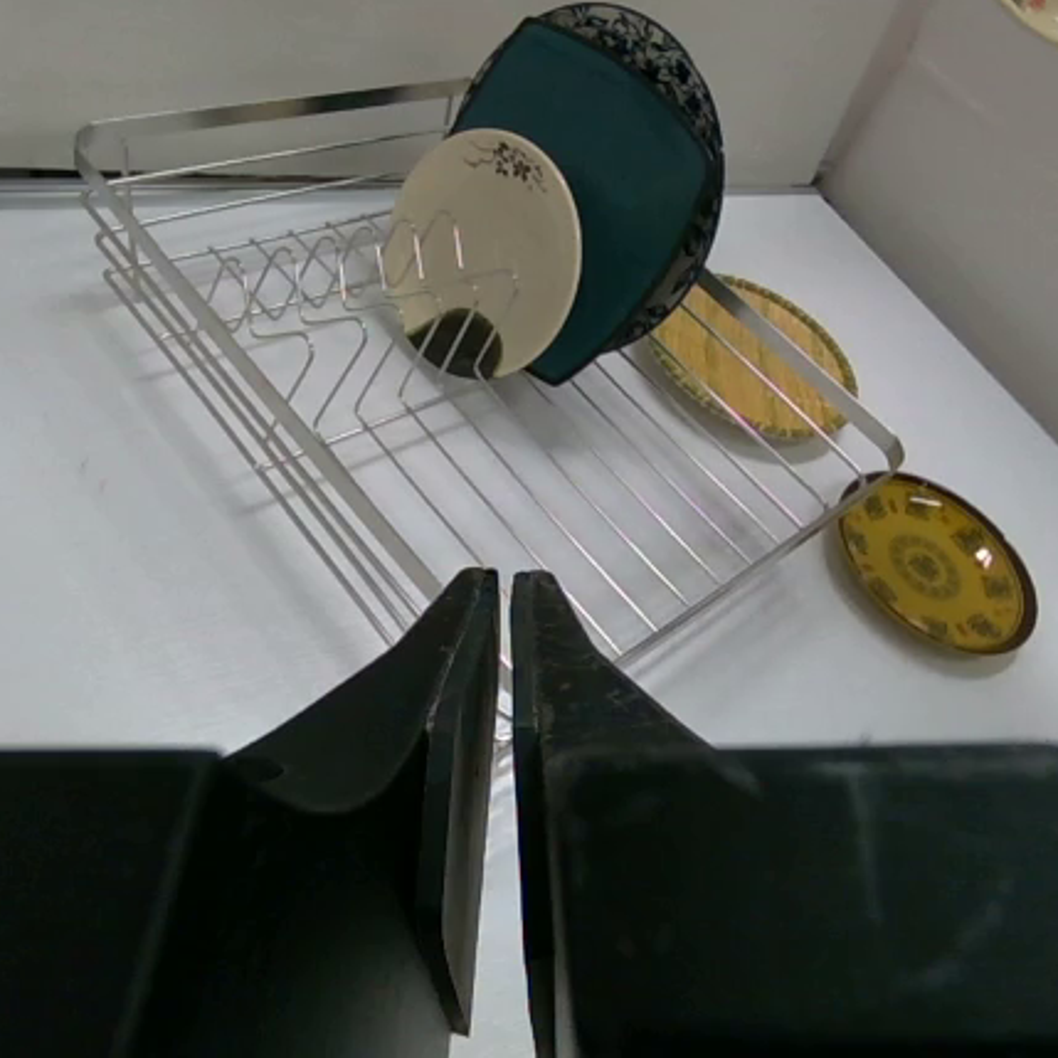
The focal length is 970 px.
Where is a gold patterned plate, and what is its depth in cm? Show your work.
Location: (930, 558)
Edges: (869, 496), (1017, 644)
Apparent size = √((1017 − 869)² + (644 − 496)²) = 209 px
True size ≈ 13.5 cm
Depth = focal length × true size / apparent size = 970 × 13.5 / 209 = 62.7 cm
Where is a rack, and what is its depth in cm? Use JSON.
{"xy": [415, 472], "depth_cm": 56.5}
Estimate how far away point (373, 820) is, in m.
0.061
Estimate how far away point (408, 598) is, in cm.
50.5
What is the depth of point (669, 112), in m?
0.541
